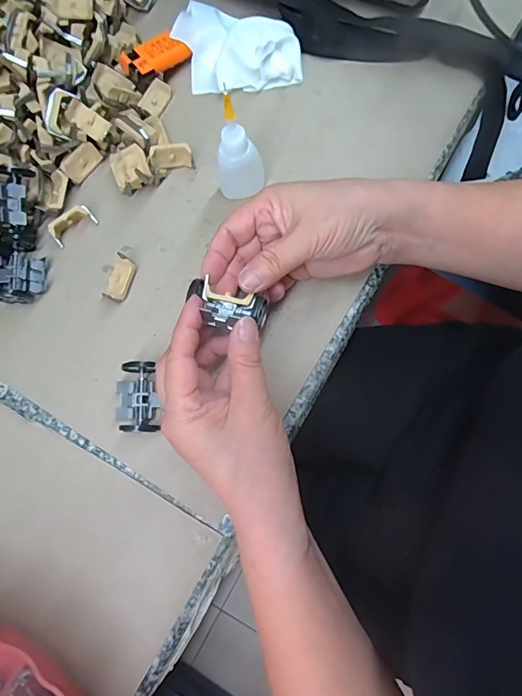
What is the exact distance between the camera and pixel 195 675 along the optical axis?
945 mm

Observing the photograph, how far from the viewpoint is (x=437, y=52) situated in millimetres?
346

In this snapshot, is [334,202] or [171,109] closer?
[334,202]

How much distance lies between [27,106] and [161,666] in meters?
0.410

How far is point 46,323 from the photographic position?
326mm

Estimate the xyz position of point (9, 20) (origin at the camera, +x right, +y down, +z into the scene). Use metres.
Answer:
(-0.193, -0.252, 0.328)

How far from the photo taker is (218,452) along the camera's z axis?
8.98 inches

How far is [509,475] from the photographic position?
8.15 inches

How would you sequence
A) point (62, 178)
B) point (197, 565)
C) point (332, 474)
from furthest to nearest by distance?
point (332, 474), point (62, 178), point (197, 565)

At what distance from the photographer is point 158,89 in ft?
1.151

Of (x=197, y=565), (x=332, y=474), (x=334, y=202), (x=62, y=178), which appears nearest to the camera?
(x=334, y=202)

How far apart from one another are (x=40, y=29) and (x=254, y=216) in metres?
0.234

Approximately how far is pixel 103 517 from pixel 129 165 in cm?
26.3

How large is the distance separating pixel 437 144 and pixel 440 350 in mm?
182

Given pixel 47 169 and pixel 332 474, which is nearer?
pixel 47 169

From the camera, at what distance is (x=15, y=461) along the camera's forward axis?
303 mm

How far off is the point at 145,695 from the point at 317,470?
0.735ft

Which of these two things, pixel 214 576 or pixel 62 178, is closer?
pixel 214 576

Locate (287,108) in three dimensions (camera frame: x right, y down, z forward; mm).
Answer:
(22, -198, 352)

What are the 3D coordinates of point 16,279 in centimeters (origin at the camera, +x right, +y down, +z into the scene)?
(-18.5, -5.2, 32.2)

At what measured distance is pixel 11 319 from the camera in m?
0.327

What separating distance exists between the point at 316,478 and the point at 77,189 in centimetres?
33.8

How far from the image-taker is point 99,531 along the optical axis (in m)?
0.293
